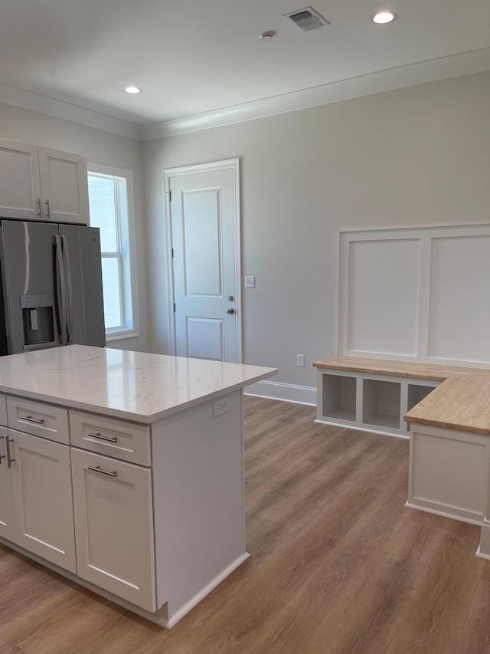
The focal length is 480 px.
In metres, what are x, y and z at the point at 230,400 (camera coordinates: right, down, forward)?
(-0.06, 0.31, 2.03)

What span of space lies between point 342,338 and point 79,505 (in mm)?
2954

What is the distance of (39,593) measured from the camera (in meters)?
1.99

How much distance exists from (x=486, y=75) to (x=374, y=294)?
1.80m

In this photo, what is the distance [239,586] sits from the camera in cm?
201

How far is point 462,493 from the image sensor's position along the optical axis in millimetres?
2520

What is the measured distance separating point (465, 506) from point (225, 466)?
138cm

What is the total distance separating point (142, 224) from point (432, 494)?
415cm

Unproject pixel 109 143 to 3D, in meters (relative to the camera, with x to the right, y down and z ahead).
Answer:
(-1.40, -1.89, 4.96)

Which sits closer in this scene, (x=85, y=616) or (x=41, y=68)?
(x=85, y=616)

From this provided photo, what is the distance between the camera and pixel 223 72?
3.78 meters

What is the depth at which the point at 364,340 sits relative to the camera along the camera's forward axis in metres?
4.25

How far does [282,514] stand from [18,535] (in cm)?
131

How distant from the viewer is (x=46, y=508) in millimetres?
2018

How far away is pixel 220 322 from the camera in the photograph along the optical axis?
5082mm

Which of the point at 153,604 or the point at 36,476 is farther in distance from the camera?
the point at 36,476

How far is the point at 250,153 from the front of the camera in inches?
184

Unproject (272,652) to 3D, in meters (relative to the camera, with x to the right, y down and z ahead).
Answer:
(0.09, 1.12, 1.66)

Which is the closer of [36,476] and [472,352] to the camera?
[36,476]

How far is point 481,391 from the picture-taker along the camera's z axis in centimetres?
304

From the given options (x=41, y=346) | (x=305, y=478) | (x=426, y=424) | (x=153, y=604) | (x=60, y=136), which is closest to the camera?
(x=153, y=604)

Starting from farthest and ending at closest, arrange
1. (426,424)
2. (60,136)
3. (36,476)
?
(60,136) > (426,424) > (36,476)

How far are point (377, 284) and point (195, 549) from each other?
288 centimetres
